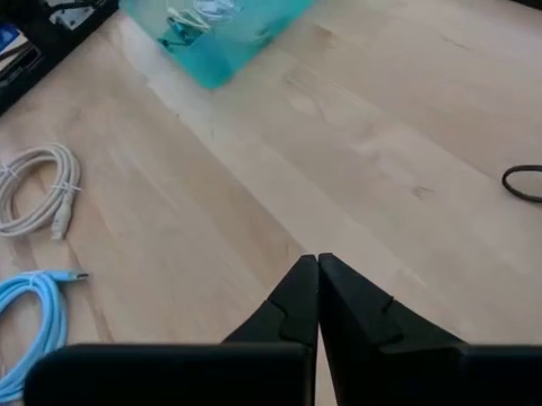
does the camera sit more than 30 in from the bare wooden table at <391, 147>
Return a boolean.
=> False
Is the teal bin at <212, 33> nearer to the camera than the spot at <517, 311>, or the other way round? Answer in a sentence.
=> Comparing how far the spot at <517, 311> and the teal bin at <212, 33> are from the camera, the nearer is the spot at <517, 311>.
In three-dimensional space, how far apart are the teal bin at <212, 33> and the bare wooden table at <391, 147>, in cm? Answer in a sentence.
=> The Euclidean distance from the teal bin at <212, 33> to the bare wooden table at <391, 147> measures 23.0 cm.
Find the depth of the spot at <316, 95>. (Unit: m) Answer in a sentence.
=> The camera is separated from the spot at <316, 95> by 0.376 m.
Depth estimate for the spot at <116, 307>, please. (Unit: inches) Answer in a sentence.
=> Seen from the camera, the spot at <116, 307> lies at a depth of 14.1 in.
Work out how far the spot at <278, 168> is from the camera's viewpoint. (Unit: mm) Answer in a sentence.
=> In camera coordinates, the spot at <278, 168> has a depth of 355 mm.
